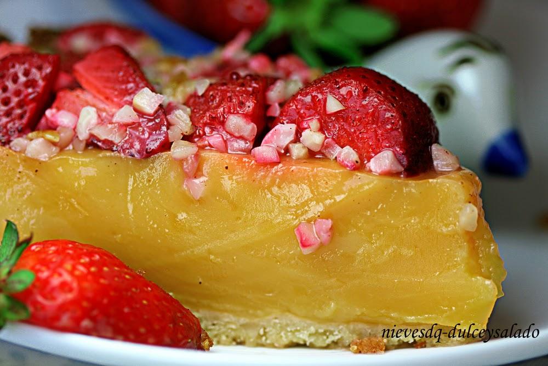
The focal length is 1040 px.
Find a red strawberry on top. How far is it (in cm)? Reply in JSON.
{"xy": [367, 116], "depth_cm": 19.2}
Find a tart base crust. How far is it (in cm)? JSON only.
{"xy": [311, 333], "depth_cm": 20.1}
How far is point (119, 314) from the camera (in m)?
0.177
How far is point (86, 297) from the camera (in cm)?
17.4
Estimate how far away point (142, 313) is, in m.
0.179
